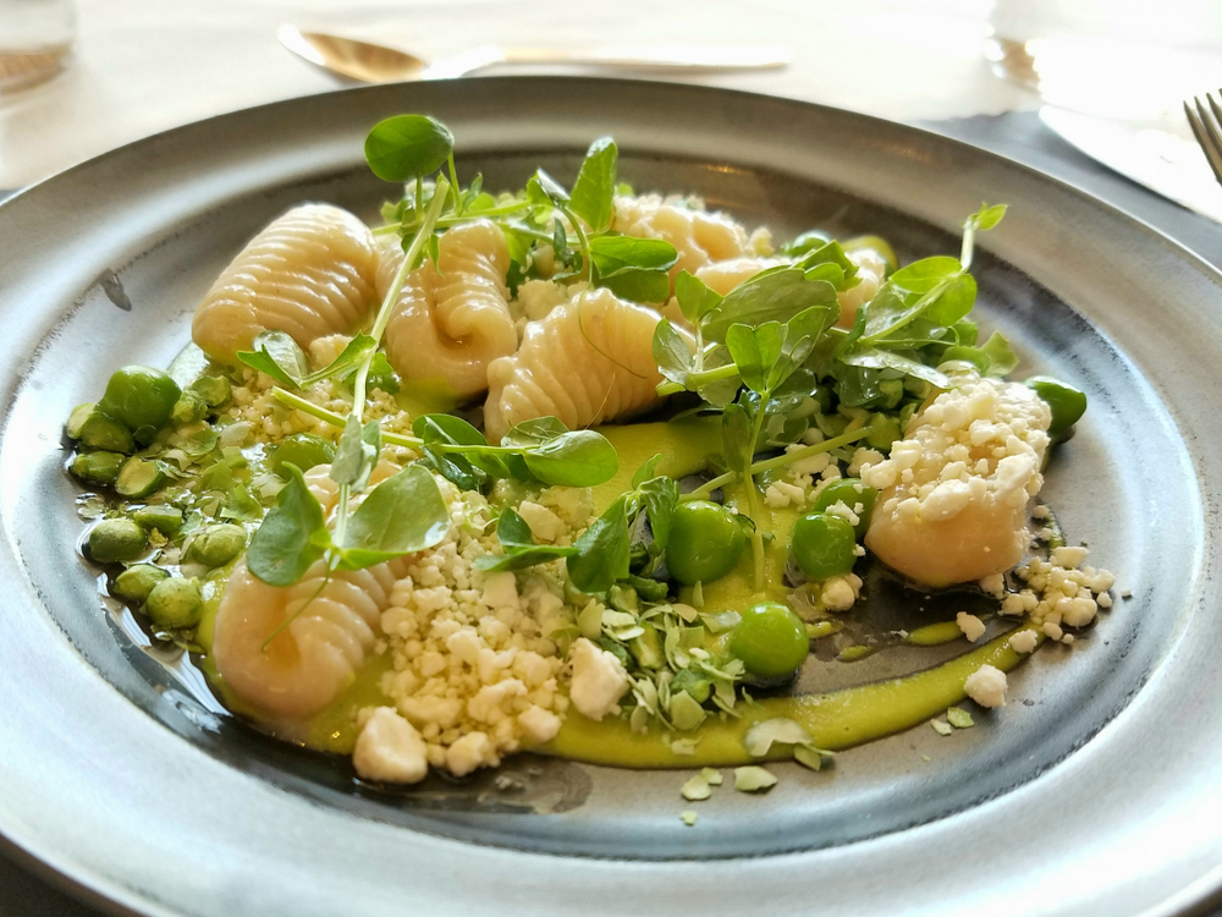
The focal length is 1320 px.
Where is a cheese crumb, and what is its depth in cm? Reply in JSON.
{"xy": [596, 680], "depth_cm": 17.8}
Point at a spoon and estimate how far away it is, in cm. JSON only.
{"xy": [482, 58], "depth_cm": 35.8}
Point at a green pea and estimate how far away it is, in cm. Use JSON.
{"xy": [703, 542], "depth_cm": 19.7}
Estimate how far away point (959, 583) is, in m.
0.205
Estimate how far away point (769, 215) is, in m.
0.286
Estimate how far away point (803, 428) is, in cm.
22.9
